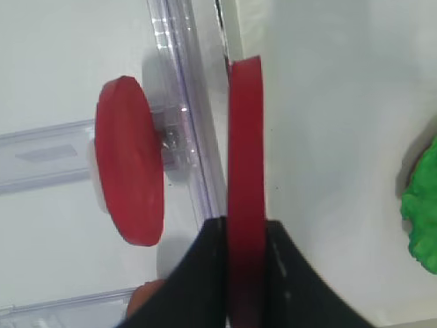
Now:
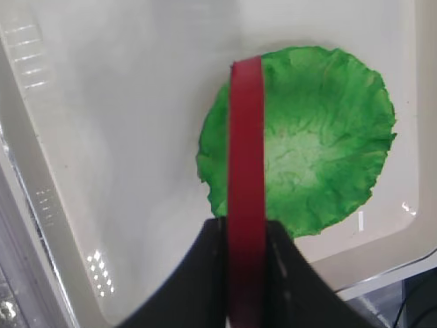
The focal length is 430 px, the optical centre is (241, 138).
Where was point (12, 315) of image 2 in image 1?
hidden
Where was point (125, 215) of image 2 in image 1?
[319, 238]
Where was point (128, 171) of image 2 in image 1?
[330, 198]
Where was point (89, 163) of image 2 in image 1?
[297, 187]
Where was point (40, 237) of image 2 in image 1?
hidden
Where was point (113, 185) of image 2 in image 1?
[314, 209]
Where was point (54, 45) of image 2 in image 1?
[288, 82]
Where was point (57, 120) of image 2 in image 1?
[278, 147]
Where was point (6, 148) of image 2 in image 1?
hidden
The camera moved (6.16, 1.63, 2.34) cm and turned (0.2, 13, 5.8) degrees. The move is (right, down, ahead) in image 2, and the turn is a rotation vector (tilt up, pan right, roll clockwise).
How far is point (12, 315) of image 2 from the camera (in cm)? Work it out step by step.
In image 1: hidden, so can't triangulate
Depth ~ 25.0 cm
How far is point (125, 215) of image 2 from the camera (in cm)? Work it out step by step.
In image 1: (319, 238)
Lens distortion: small
With the camera's turn undone = (319, 238) rotated by (-0.2, -13, -5.8) degrees = (230, 234)
Disparity in x = 230 - 125 = 105 px
Pixels from centre = 230 - 241 = -11 px
Depth = (focal length * move right - pixels from centre * move ahead) / disparity = (430 * 6.16 - (-11) * 2.34) / 105 = (2648.8 - (-25.74)) / 105 = 2674.54 / 105 = 25.5 cm
